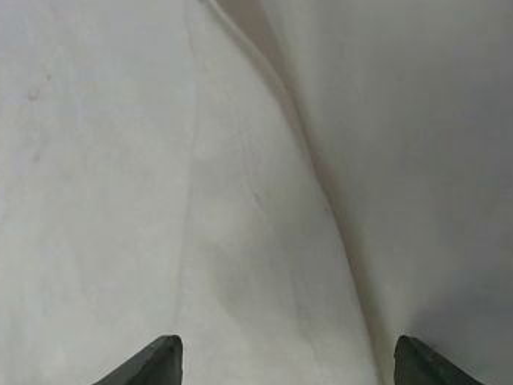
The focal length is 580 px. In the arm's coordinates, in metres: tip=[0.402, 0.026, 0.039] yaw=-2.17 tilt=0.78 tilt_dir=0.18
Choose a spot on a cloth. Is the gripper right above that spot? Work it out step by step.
Cloth: pixel (292, 143)
Spot straight below the gripper: (335, 319)
Gap right in the image ≈ -0.014 m
Gap up in the image ≈ 0.049 m
Image right, in the arm's axes = (cos(yaw), sin(yaw)) = (cos(-2.17), sin(-2.17)) = (-0.564, -0.826)
Image up, in the arm's axes = (-sin(yaw), cos(yaw)) = (0.826, -0.564)
Move = gap right × image right + gap up × image up = -0.014 × (-0.564, -0.826) + 0.049 × (0.826, -0.564) = (0.048, -0.016) m
New position = tip + move = (0.402, 0.026) + (0.048, -0.016) = (0.450, 0.010) m
Length of the move = √(0.048² + (-0.016)²) = 0.051 m
Lined up (within 0.02 m)? 0.051 ≥ 0.02, so no
